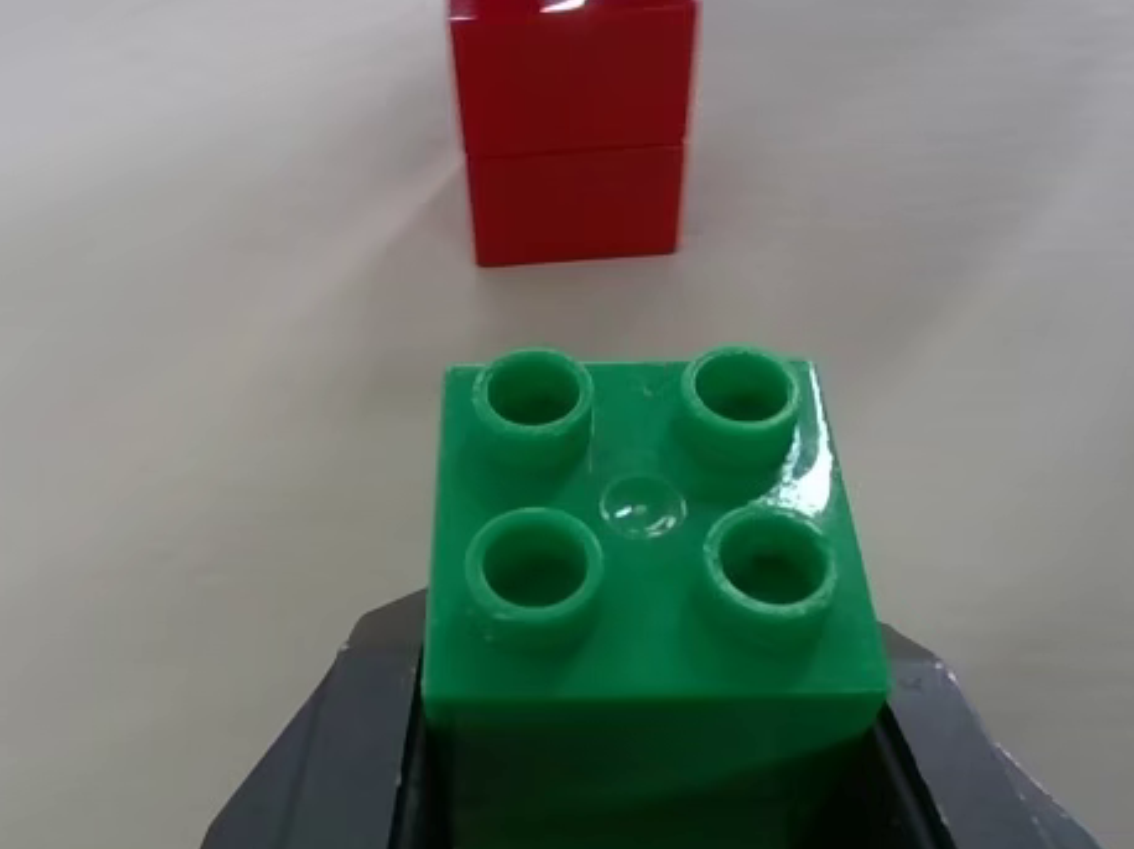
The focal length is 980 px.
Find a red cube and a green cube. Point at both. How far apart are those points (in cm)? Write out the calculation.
Red cube: pixel (575, 115), depth ~ 13.2 cm
Green cube: pixel (647, 600), depth ~ 7.0 cm
Gap in the image plane ~ 6.4 cm
Depth gap = 13.2 - 7.0 = 6.2 cm
Distance = sqrt(gap in the image plane**2 + depth gap**2) = sqrt(6.4**2 + 6.2**2) = 8.9 cm
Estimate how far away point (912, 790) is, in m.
0.07
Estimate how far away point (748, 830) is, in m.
0.08
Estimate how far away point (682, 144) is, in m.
0.14
